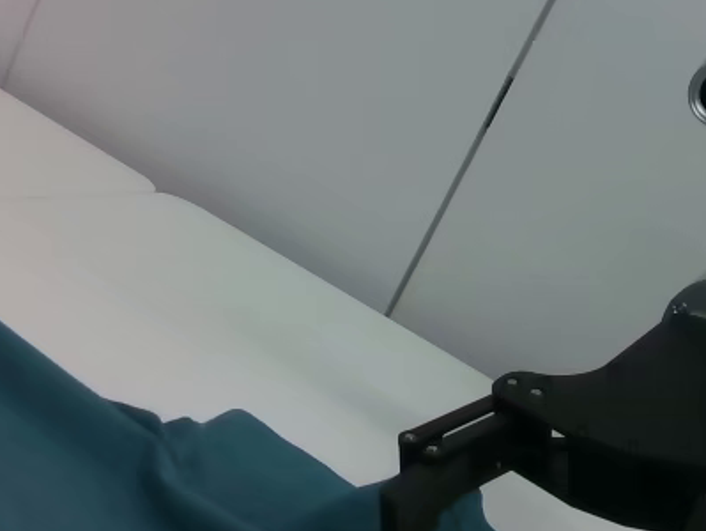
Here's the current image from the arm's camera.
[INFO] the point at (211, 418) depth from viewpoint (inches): 20
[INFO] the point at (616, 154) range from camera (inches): 30
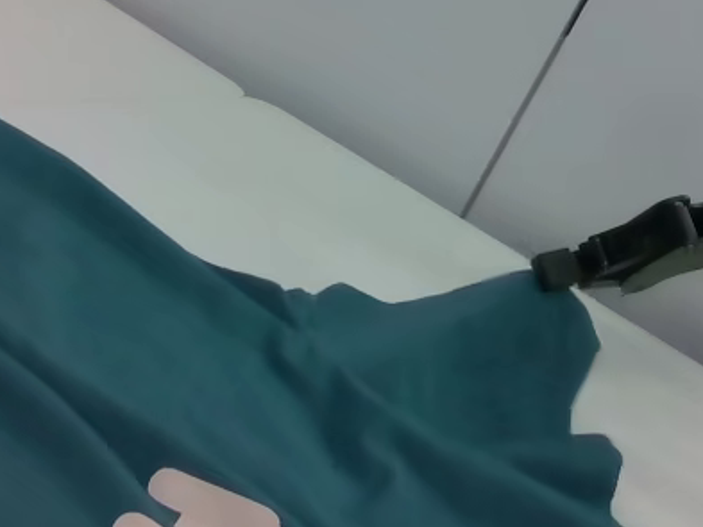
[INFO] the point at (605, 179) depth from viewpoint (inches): 32
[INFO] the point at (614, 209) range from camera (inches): 33
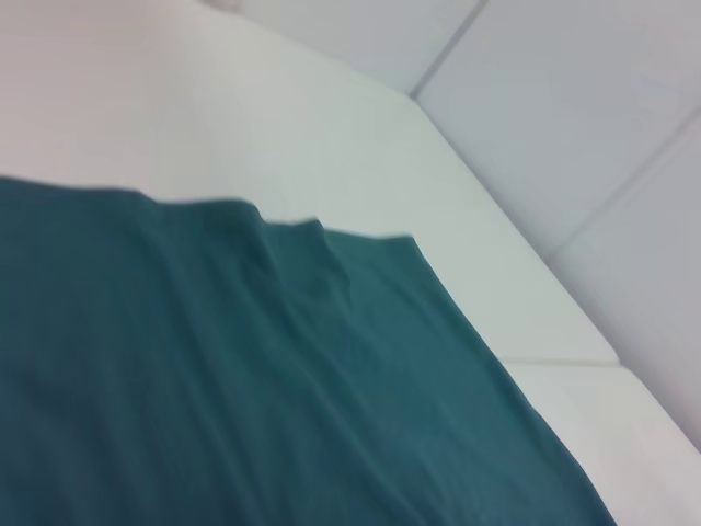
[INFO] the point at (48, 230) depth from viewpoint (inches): 16
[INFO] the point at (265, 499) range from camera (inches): 14
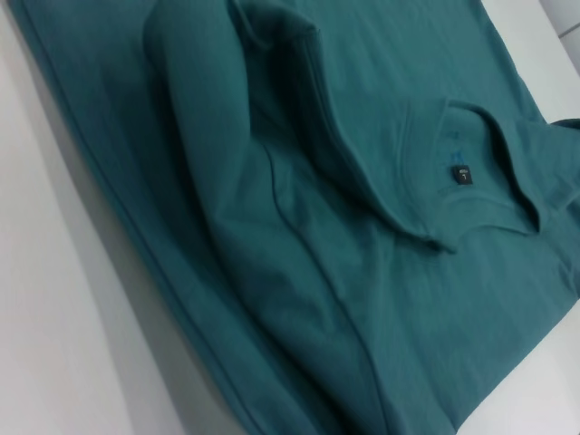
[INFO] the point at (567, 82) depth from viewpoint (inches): 30
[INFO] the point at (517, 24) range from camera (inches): 28
